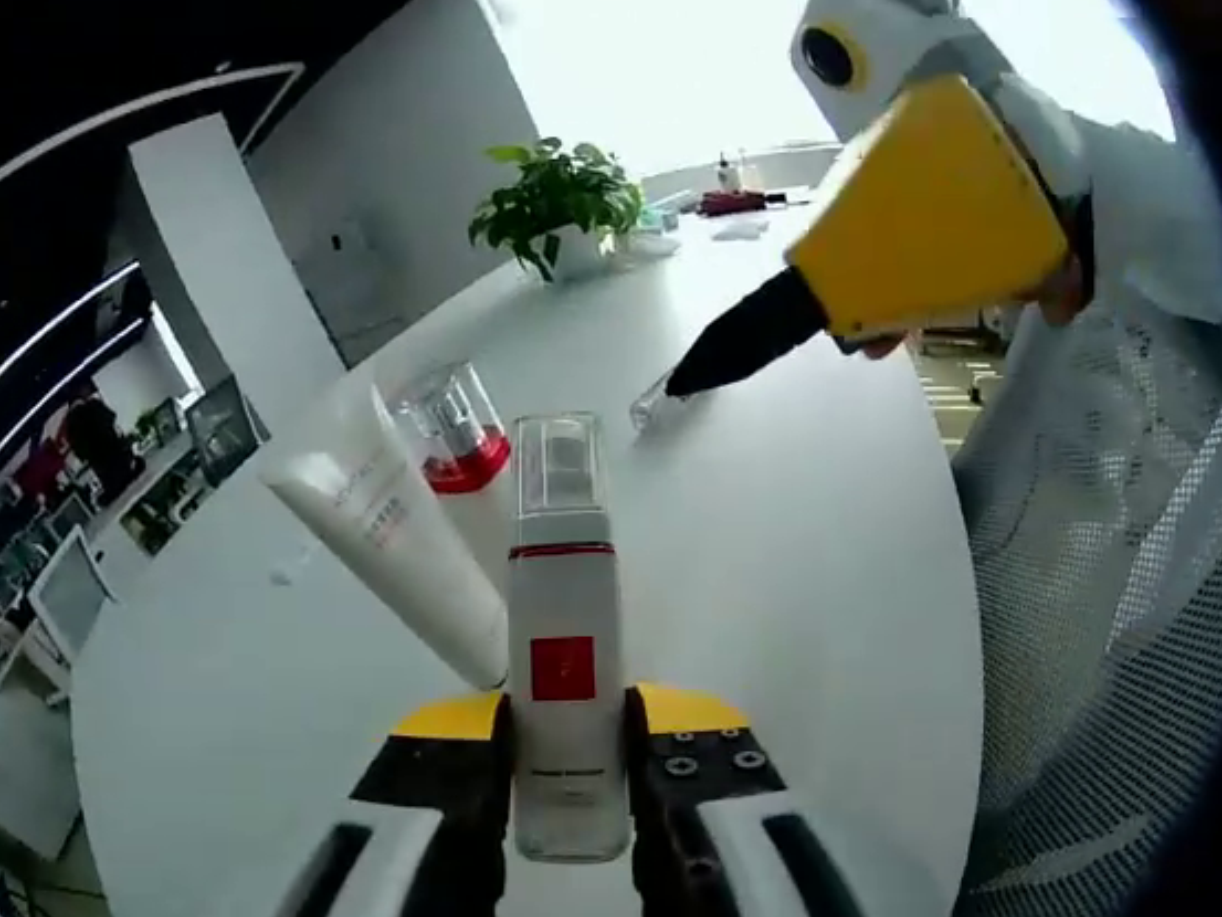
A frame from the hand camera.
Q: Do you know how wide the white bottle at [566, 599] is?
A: roughly 2.5 centimetres
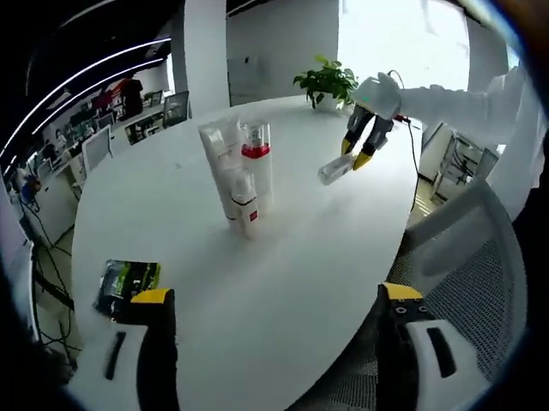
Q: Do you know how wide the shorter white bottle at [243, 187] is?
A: roughly 3.2 centimetres
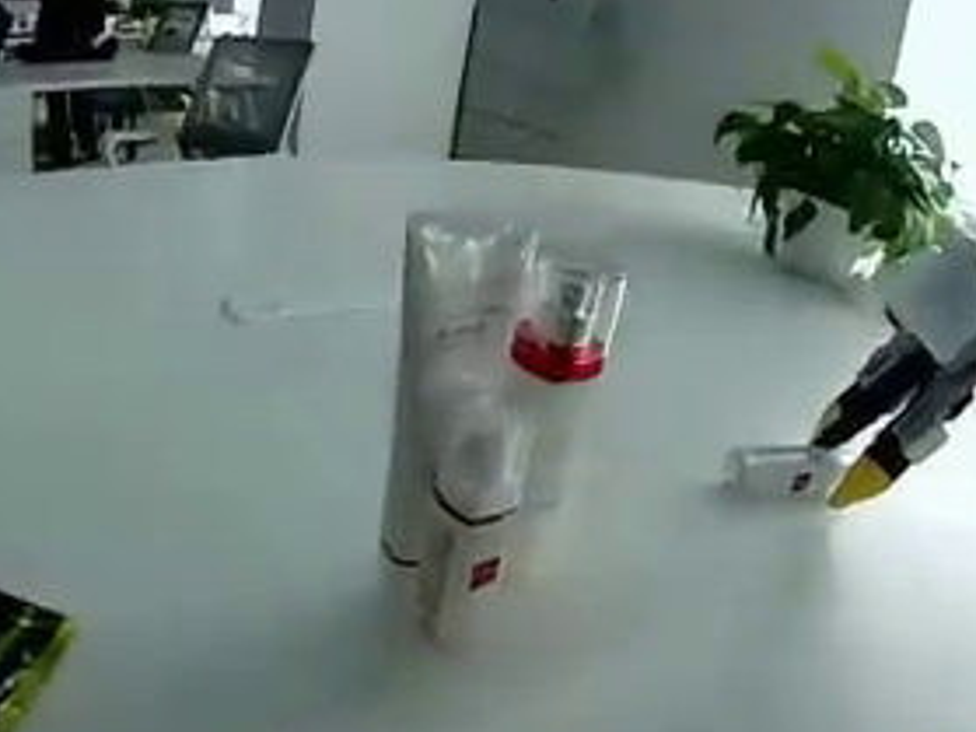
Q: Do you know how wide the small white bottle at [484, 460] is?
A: roughly 3.6 centimetres
